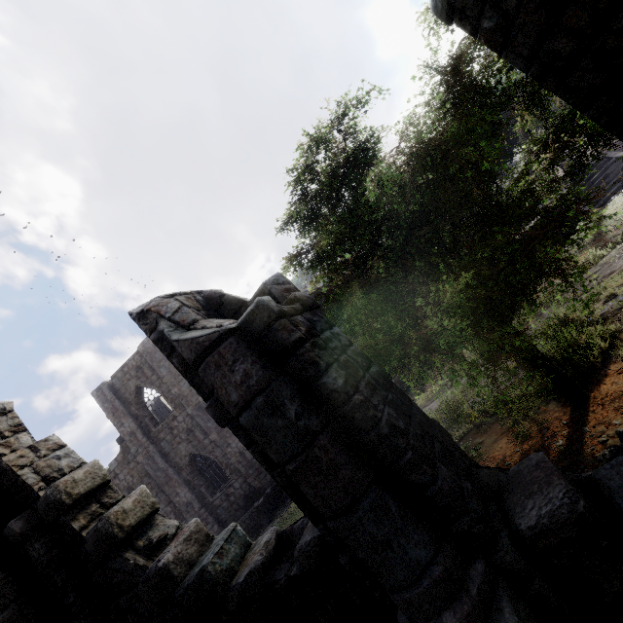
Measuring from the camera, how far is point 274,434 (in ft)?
9.04

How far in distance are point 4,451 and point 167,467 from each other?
17329mm

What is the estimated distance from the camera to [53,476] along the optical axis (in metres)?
5.09

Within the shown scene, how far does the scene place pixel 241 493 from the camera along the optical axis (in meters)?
20.0

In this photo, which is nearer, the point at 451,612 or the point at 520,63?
the point at 451,612

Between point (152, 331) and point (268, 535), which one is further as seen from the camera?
point (268, 535)

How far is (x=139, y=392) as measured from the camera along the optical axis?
21844 millimetres

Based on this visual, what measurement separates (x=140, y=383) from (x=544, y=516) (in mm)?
23732

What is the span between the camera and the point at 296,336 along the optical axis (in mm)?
2973

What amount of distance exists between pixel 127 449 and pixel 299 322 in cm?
2381

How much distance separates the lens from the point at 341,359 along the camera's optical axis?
331cm

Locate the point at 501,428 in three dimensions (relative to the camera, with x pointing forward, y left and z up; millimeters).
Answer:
(7809, -4771, -2940)

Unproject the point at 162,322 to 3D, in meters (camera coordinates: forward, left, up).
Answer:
(3.34, 1.60, -0.12)

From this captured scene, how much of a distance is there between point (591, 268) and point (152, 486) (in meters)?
26.4

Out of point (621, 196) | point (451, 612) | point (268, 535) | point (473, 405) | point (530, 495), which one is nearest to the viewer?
point (451, 612)

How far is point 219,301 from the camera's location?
4.41 meters

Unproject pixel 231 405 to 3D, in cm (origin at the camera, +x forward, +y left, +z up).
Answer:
(291, 75, -88)

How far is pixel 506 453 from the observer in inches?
273

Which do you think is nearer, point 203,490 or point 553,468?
point 553,468

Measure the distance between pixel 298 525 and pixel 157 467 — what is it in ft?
67.3

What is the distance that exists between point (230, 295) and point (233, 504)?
805 inches

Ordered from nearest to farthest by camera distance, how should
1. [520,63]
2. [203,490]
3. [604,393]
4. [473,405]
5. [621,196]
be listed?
[520,63]
[604,393]
[473,405]
[621,196]
[203,490]

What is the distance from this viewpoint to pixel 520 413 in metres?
7.55
